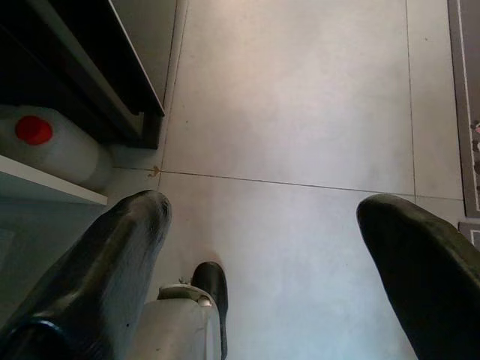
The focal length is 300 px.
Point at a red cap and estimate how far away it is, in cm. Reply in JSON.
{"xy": [34, 130], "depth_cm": 44.3}
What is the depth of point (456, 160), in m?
0.718
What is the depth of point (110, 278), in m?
0.060
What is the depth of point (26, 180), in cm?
41.8
